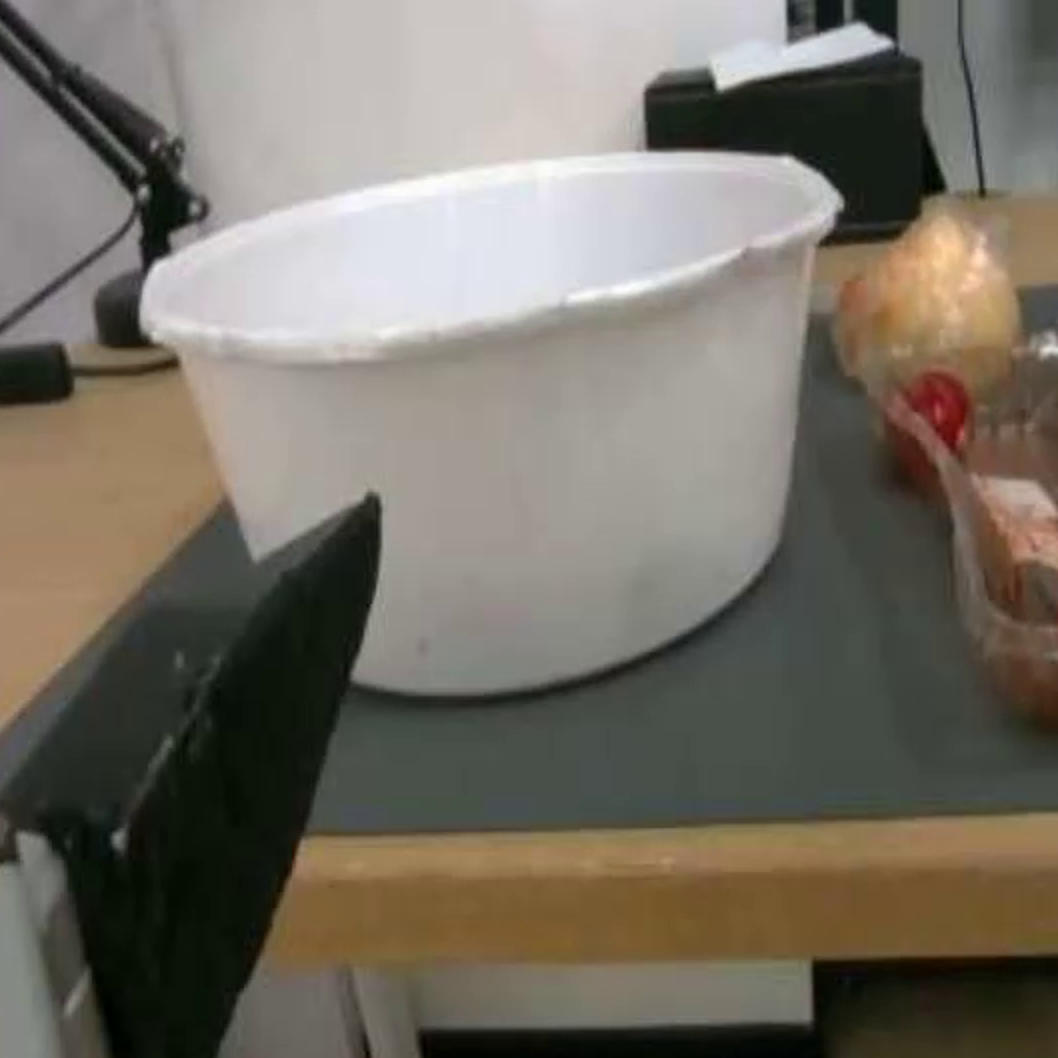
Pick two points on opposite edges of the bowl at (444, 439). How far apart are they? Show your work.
True size ~ 18.2 cm
Edges: (222, 477), (800, 380)
Size in pixels = sqrt((800 - 222)**2 + (477 - 380)**2) = 586 px
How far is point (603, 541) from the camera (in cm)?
27.9
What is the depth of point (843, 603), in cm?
33.5
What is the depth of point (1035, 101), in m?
2.804
